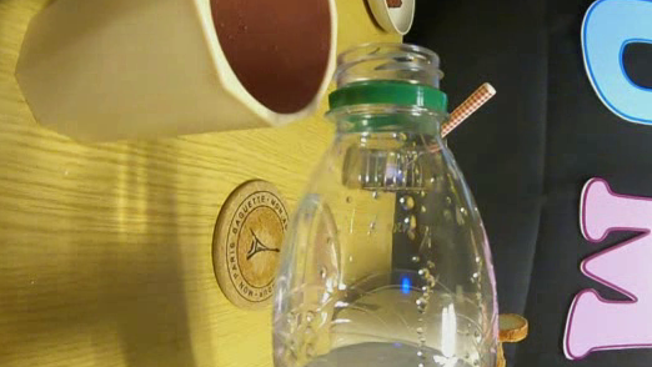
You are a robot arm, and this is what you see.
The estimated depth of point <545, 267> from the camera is 62.0 centimeters.
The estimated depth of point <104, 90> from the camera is 11.6 centimeters.
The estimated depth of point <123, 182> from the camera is 20.5 centimeters.
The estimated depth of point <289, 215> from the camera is 34.1 centimeters.
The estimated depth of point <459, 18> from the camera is 69.6 centimeters.
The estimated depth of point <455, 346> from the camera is 8.7 centimeters.
